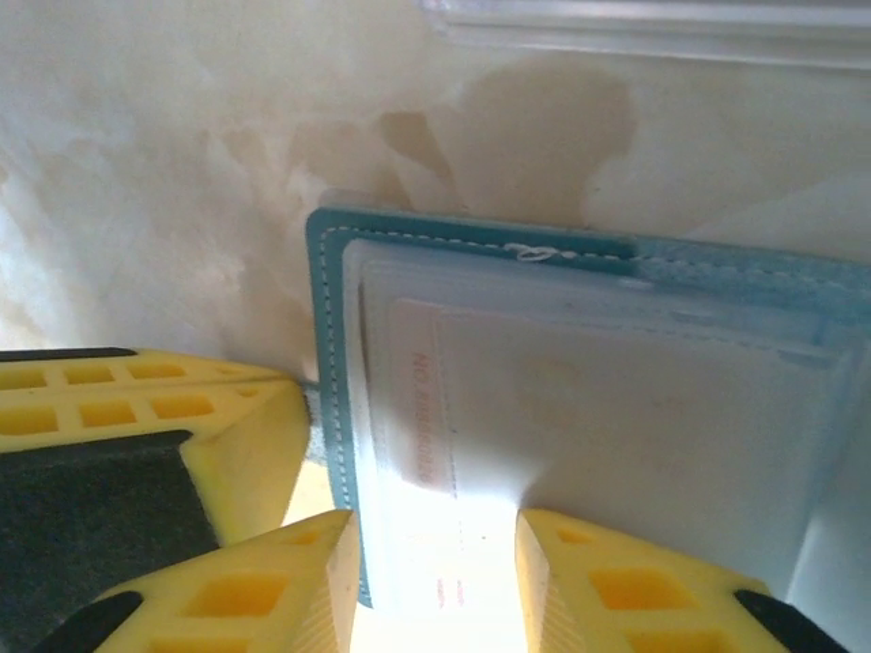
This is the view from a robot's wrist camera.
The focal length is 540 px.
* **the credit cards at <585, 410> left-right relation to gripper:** right
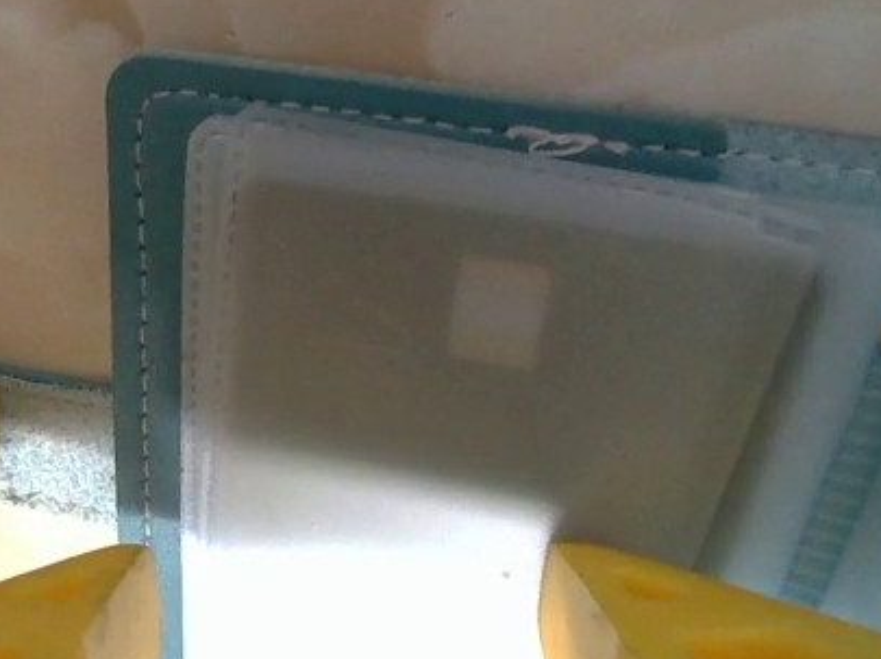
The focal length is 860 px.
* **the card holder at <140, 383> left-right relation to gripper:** left
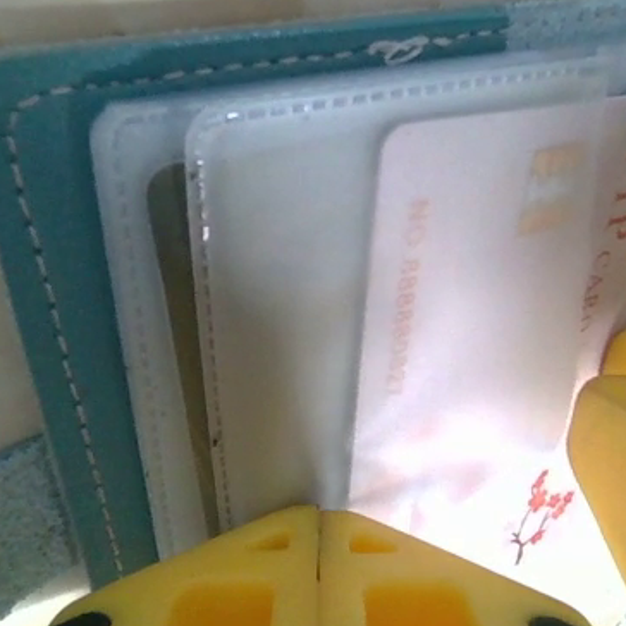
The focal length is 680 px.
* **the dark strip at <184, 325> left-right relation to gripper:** left
